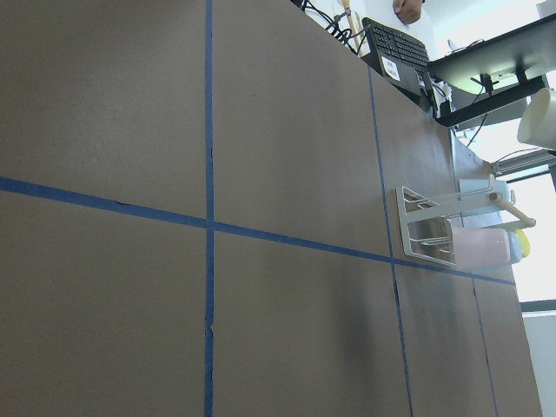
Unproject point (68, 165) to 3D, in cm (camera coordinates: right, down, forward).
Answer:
(-17.1, -3.7, 32.9)

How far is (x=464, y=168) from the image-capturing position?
1145 mm

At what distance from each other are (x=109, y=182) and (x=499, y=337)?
3.392ft

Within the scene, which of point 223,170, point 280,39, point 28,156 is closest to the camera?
point 28,156

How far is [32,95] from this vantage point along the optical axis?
32.1 centimetres

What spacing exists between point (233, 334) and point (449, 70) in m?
0.951

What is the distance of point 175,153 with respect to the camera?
412 mm

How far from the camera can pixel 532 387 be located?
114.4 cm

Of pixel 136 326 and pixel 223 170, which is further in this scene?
pixel 223 170

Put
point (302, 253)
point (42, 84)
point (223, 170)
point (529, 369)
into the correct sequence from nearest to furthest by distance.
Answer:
point (42, 84) < point (223, 170) < point (302, 253) < point (529, 369)

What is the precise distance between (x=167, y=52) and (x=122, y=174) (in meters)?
0.157

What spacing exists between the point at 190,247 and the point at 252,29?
33.1 cm

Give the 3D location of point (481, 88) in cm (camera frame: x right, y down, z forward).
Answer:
(58.1, -35.1, 115.3)

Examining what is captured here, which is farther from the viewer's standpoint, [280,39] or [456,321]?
[456,321]

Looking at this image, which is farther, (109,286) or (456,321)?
(456,321)

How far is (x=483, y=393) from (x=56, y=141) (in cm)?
93.3

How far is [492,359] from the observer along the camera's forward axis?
0.953m

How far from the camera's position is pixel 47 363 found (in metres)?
0.285

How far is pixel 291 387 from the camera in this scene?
0.454 m

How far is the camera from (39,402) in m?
0.276

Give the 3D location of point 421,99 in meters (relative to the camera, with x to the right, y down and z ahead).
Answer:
(0.426, -0.332, 1.202)

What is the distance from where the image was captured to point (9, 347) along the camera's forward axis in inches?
10.66

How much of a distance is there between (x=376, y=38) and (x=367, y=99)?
44.0cm
